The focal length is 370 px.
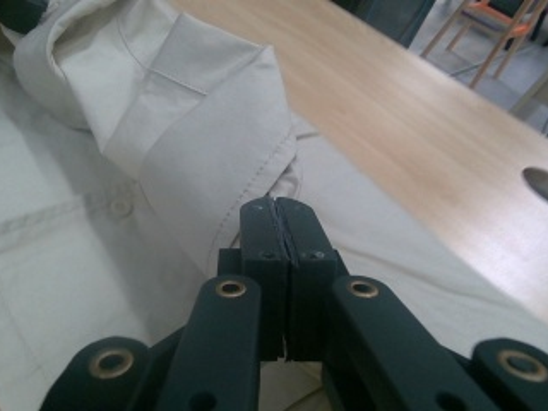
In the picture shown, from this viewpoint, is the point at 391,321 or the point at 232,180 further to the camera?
the point at 232,180

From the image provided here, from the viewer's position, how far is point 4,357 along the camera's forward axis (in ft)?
0.409

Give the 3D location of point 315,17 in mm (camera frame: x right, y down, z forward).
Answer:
(47, -216, 431)

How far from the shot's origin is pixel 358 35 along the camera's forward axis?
431 millimetres

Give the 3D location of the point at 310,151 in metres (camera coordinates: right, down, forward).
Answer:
(0.025, -0.038, 0.264)

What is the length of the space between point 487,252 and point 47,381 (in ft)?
0.819

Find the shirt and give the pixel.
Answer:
(180, 129)

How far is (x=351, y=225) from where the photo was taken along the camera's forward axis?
0.228 m

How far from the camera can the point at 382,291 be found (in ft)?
0.239

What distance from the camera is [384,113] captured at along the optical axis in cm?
33.0

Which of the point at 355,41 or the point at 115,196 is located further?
the point at 355,41

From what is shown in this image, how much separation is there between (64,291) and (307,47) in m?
0.321

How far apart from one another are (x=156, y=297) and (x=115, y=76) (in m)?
0.111

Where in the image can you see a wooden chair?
(482,26)

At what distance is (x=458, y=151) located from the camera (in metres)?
0.321

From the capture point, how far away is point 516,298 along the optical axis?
22.8 centimetres

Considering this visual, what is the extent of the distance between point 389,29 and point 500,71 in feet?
3.009

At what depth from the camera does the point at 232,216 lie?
0.124m

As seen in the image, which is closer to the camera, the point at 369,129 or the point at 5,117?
the point at 5,117
